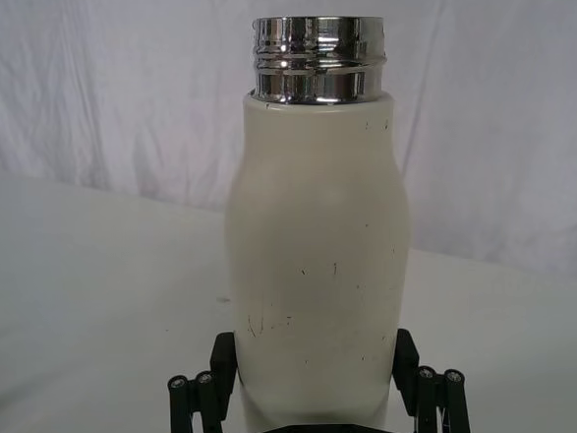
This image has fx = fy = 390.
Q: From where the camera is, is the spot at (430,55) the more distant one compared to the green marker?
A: I don't see the green marker anywhere in the frame.
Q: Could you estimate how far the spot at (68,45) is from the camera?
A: 61.9 centimetres
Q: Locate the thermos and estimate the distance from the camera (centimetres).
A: (319,260), 11.6 centimetres
